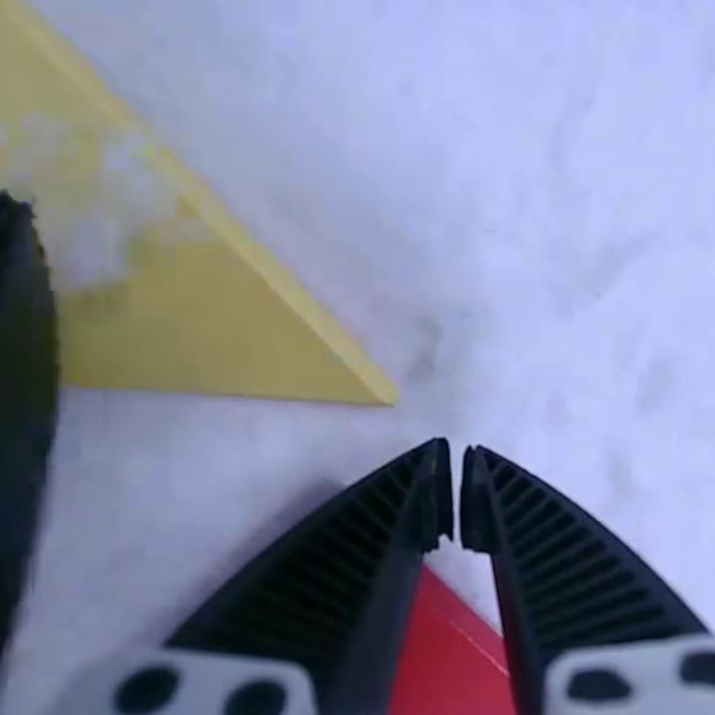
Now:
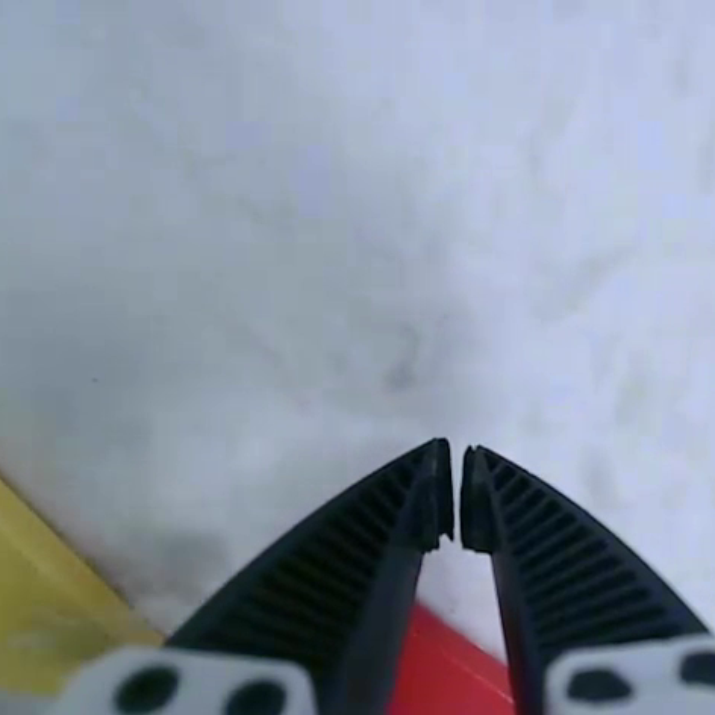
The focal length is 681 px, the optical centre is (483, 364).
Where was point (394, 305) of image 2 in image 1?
[412, 298]
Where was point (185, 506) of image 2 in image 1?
[203, 506]
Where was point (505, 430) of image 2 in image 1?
[525, 422]
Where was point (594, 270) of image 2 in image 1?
[613, 259]
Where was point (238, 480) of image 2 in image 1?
[256, 479]
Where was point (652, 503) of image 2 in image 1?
[673, 492]
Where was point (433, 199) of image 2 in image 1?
[451, 190]
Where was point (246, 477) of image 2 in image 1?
[264, 476]
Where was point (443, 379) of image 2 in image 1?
[462, 372]
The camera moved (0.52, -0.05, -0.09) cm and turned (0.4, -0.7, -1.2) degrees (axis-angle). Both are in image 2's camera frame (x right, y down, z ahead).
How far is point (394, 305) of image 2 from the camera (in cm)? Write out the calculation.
In image 1: (412, 298)
Lens distortion: small
Without the rotation = (412, 298) rotated by (-0.4, 0.7, 1.2) degrees = (422, 301)
Disparity in x = 422 - 394 = 28 px
Pixels from centre = 422 - 483 = -61 px
Depth = (focal length * move right - pixels from centre * move ahead) / disparity = (681 * 0.52 - (-61) * (-0.09)) / 28 = (354.12 - 5.49) / 28 = 348.63 / 28 = 12.5 cm
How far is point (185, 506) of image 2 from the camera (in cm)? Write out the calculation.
In image 1: (203, 506)
Lens distortion: small
Without the rotation = (203, 506) rotated by (-0.4, 0.7, 1.2) degrees = (209, 504)
Disparity in x = 209 - 185 = 24 px
Pixels from centre = 209 - 483 = -274 px
Depth = (focal length * move right - pixels from centre * move ahead) / disparity = (681 * 0.52 - (-274) * (-0.09)) / 24 = (354.12 - 24.66) / 24 = 329.46 / 24 = 13.7 cm
